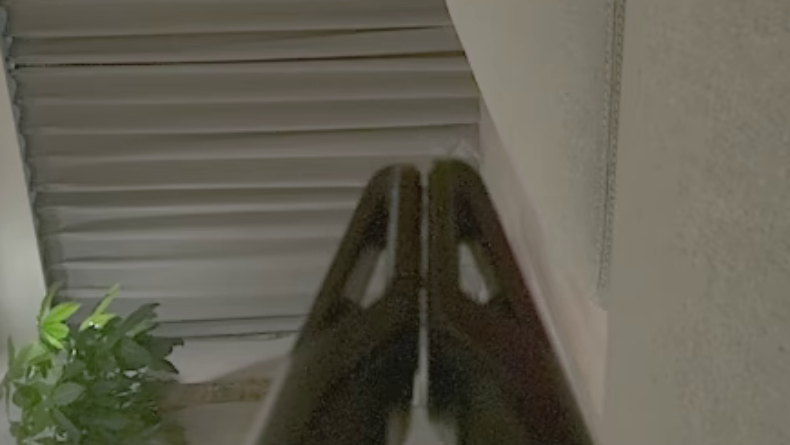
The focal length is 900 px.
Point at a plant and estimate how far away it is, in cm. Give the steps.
Pixel: (88, 382)
Edge pixels: (9, 411), (165, 398)
Apparent span = sqrt((165 - 9)**2 + (411 - 398)**2) = 157 px
Actual span ~ 58.0 cm
Distance = focal length * actual span / apparent span = 900 * 58.0 / 157 = 332.5 cm
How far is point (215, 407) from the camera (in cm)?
366.6
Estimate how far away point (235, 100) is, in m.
3.925
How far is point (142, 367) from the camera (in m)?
3.501
